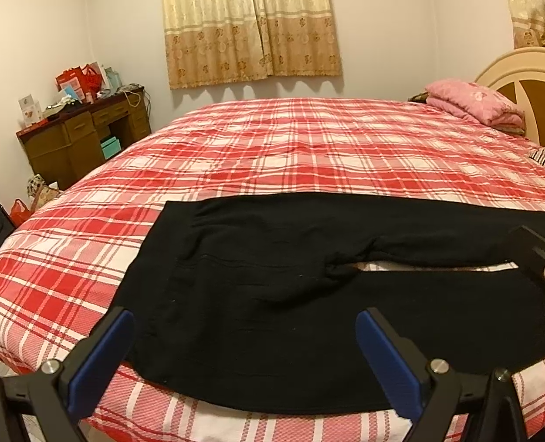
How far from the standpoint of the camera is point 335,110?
3.376 ft

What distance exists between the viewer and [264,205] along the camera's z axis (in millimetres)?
380

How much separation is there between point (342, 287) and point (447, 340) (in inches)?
4.73

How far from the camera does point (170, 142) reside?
2.191 ft

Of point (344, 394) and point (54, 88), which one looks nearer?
point (344, 394)

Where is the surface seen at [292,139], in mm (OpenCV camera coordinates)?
(56, -210, 667)

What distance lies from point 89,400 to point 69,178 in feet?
6.380

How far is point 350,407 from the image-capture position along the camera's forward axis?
0.168 meters

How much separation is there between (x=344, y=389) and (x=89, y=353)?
0.622ft

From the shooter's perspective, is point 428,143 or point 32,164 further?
point 32,164

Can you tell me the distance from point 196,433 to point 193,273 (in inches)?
6.46

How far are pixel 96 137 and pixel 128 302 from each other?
1.857 meters

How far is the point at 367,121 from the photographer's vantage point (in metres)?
0.850

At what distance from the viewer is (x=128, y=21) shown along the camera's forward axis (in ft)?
5.662

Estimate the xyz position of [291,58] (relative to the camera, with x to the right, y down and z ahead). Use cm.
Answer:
(18.7, -134.0, 189.8)

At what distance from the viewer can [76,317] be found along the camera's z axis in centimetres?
21.5

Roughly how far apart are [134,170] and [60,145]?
1.396m

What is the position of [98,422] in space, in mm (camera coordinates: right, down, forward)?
(-158, 191, 155)

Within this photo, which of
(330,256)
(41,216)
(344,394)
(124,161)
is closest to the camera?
(344,394)

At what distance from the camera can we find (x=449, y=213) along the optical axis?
34.7cm

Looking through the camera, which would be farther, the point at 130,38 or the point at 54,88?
the point at 130,38

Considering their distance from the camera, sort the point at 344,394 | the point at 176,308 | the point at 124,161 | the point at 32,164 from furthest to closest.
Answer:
the point at 32,164
the point at 124,161
the point at 176,308
the point at 344,394

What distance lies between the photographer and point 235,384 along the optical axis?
0.602ft
